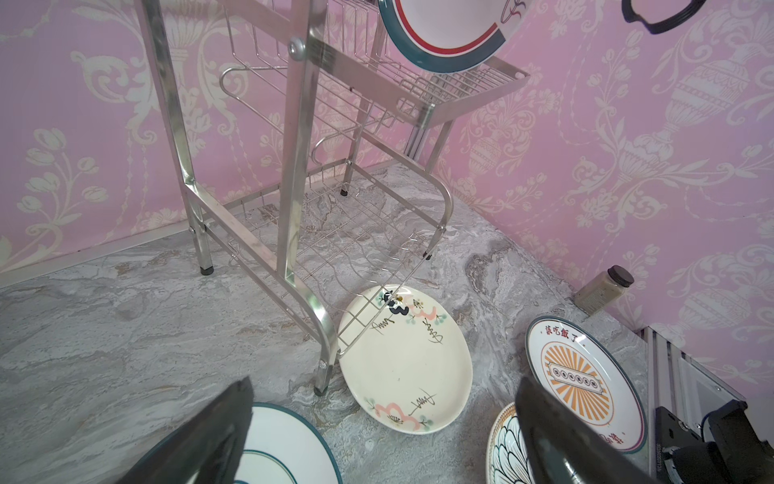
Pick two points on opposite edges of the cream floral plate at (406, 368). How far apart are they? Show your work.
Actual size ≈ 19.7 cm
Opposite edges: (404, 286), (407, 432)
Size in pixels = sqrt((407 - 404)^2 + (432 - 286)^2) = 146 px
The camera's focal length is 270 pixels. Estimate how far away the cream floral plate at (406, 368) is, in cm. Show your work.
Depth = focal length * actual size / size in pixels = 270 * 19.7 / 146 = 36.4 cm
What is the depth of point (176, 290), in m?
0.364
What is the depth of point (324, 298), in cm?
42.3
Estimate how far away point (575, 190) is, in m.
0.635
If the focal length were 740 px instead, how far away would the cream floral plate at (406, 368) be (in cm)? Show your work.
Depth = focal length * actual size / size in pixels = 740 * 19.7 / 146 = 99.8 cm
